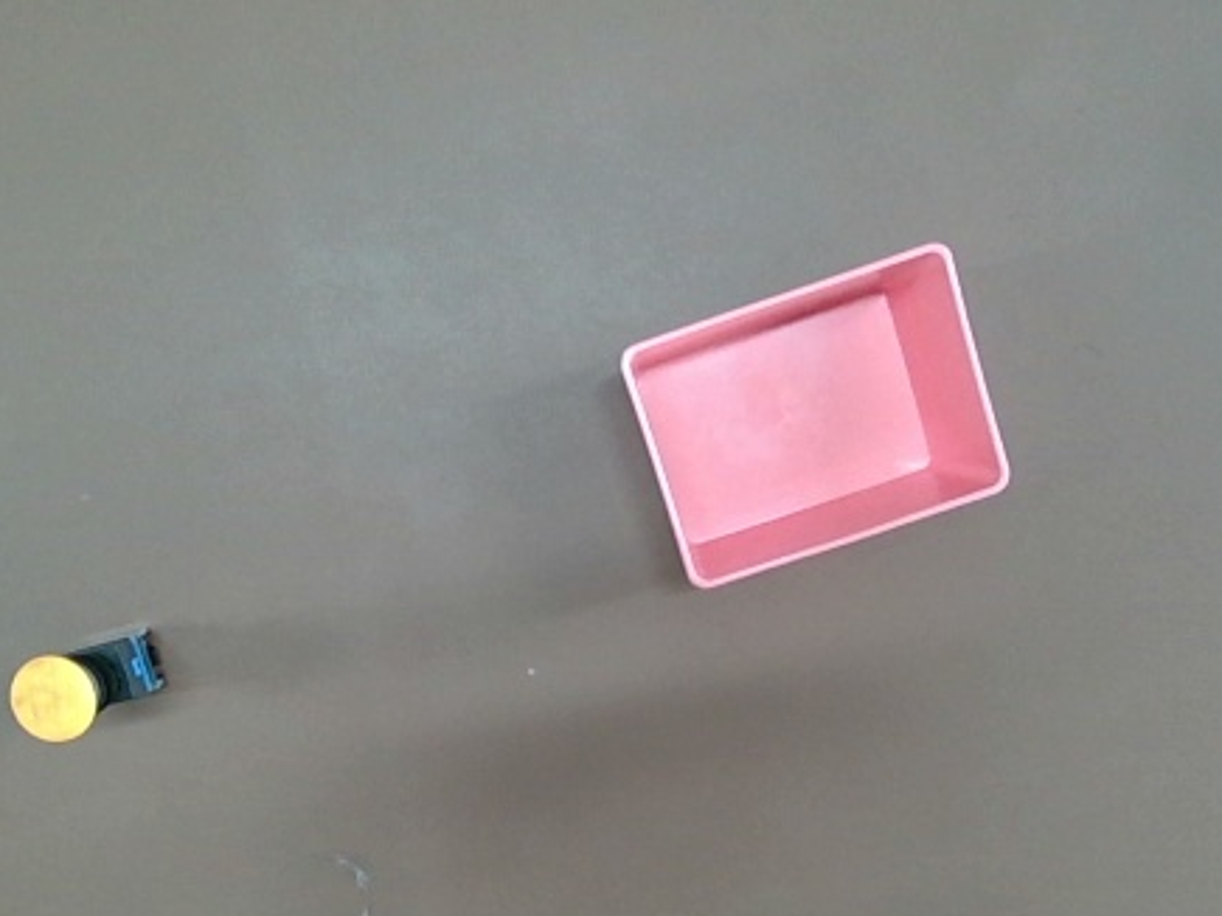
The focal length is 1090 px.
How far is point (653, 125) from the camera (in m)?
0.508
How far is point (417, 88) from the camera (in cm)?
50.6
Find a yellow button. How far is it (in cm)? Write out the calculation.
Location: (57, 698)
Edges: (12, 698), (99, 698)
Size in pixels = 99 - 12 = 87 px
Physical size ≈ 3.9 cm
Distance from the camera = focal length * physical size / size in pixels = 1090 * 3.9 / 87 = 48.9 cm
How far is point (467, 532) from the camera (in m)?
0.540
